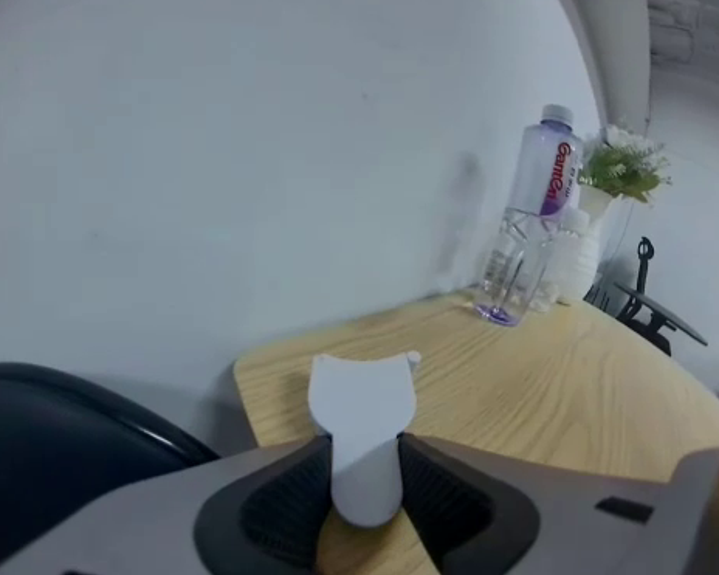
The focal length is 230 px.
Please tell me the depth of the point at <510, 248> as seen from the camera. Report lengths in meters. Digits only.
0.216
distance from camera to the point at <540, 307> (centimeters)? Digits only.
28.1
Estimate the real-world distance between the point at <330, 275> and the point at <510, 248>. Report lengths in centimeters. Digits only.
18.1
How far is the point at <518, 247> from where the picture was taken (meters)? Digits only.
0.210
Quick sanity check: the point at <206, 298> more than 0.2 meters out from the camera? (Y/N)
N
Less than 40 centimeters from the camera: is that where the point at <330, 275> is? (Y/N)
Y
